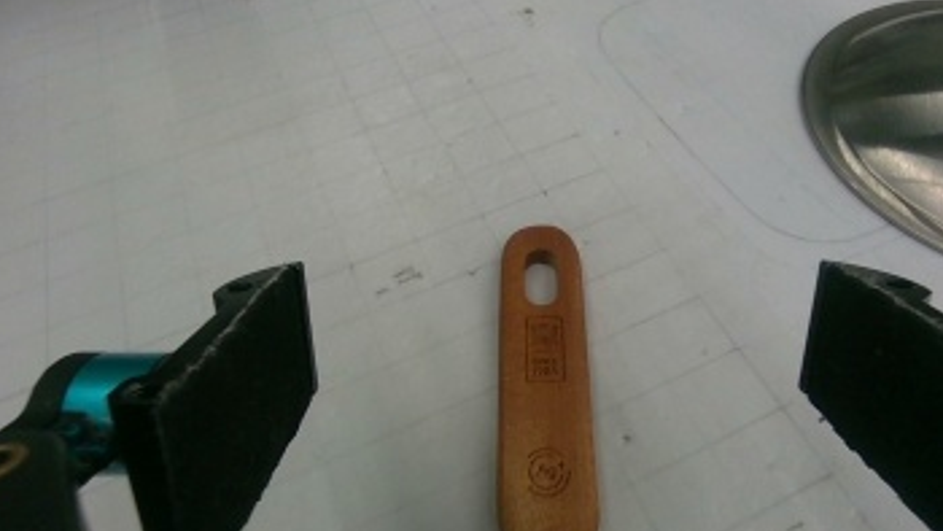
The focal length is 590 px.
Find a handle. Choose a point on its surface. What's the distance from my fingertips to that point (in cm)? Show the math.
Where the fingertips would meet: pixel (542, 303), depth: about 11.2 cm
Handle: pixel (542, 392), depth: about 15.5 cm
Ahead = object depth - fingertip depth = 15.5 - 11.2 = 4.3 cm
Right of the fingertips: about 0.4 cm
Down from the fingertips: about 2.6 cm
Distance = sqrt(ahead^2 + right^2 + down^2) = sqrt(4.3^2 + 0.4^2 + 2.6^2) = 5.0 cm
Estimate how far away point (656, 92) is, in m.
0.230
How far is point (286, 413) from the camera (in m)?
0.090
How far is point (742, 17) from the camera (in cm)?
25.5
